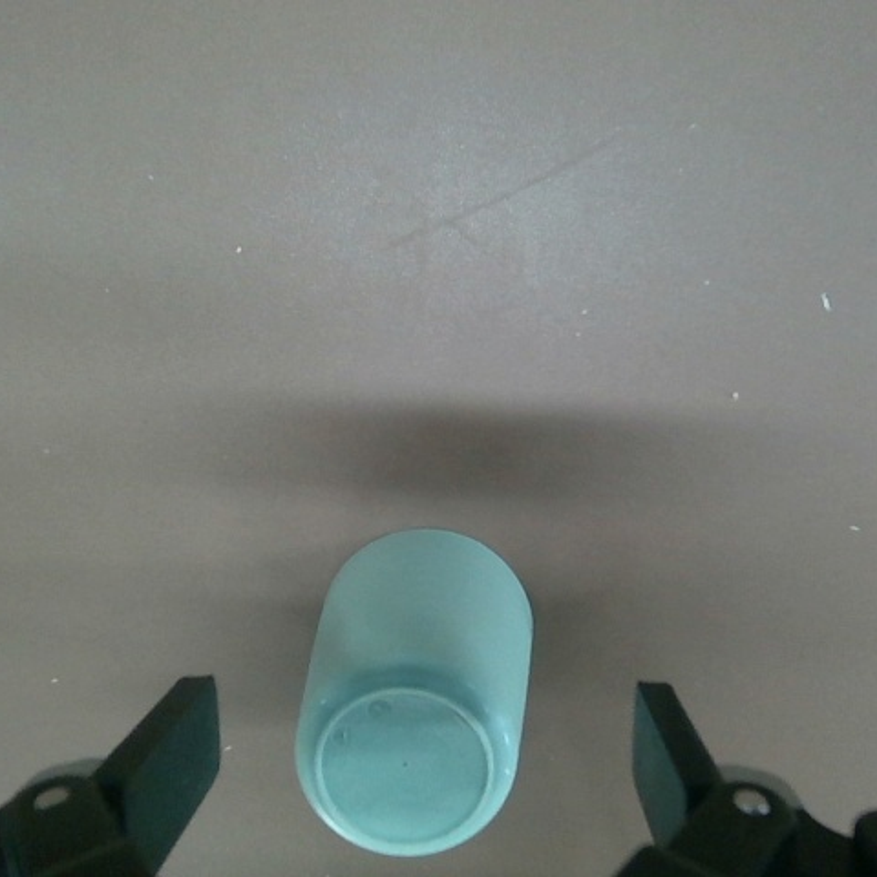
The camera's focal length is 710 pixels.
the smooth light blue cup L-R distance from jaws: left 5mm
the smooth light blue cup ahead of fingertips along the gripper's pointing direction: 7mm
